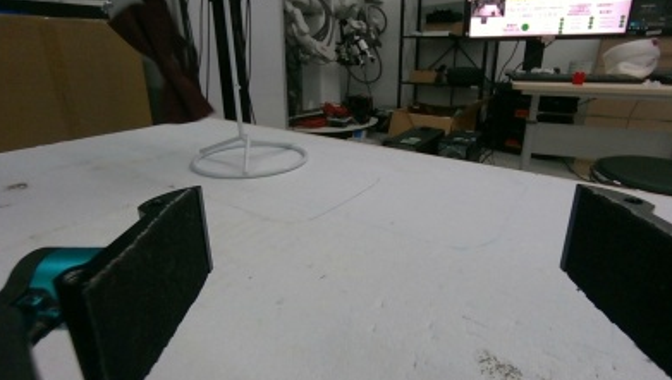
Prompt: How far does the camera sit from the point at (363, 18) (millimetres)?
Response: 2862

Prompt: Camera-to-point at (478, 320) range (millimetres)?
Response: 190

Prompt: Find the distance between the point at (305, 100) and the camera. Give it in millimetres.
Response: 2786

Prompt: For the point at (30, 129) and the point at (59, 205), which is farther from the camera?
Response: point at (30, 129)

